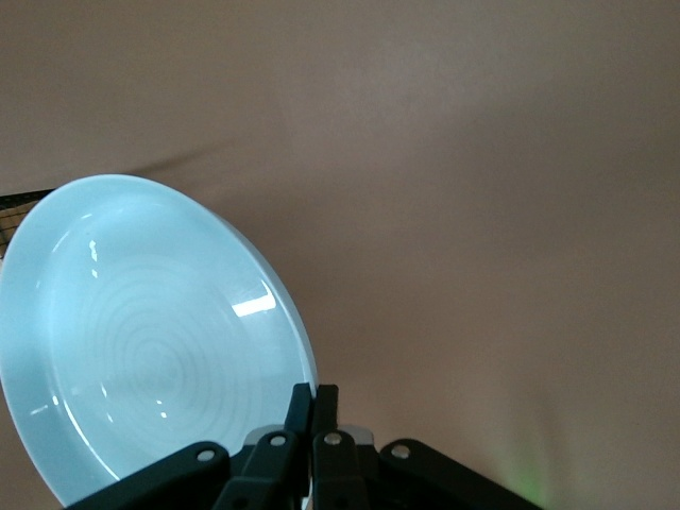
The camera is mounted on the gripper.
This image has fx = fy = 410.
How much is the distance from the plate seen at (149, 339) to the spot at (559, 424)? In cm, please. Roughly is fine. Number only.
66

From where this photo was taken, how far away is the plate seen at (149, 339)? In cm, please. Roughly is fine. Number only.
18

quick q: the spot at (159, 455) farther from cam than the spot at (539, 349)?
no

Which one is farther, camera-wise: the spot at (45, 344) or the spot at (559, 424)?
spot at (559, 424)

Give an estimate of the distance between the spot at (539, 349) and the spot at (159, 455). In cm, please. Roughly is fine. Number only.
55

For the log: distance between the spot at (316, 387) and the spot at (45, 344)? In cm, please. Roughly is fine. Number only.
14

what is distance between the spot at (485, 132) and the spot at (412, 177)
In cm, please. Roughly is fine. Number only.
11

Range to the spot at (412, 177)? In cm, please. Roughly is fine. Number only.
54

